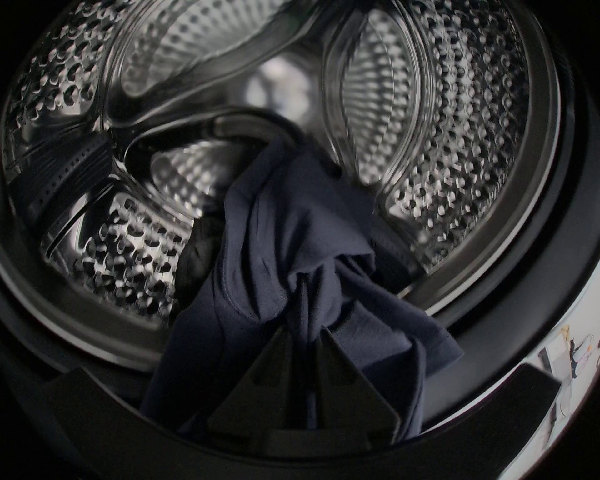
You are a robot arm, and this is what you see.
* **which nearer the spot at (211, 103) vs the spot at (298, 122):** the spot at (211, 103)
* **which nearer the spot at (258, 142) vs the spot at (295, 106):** the spot at (295, 106)
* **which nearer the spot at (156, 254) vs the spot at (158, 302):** the spot at (158, 302)
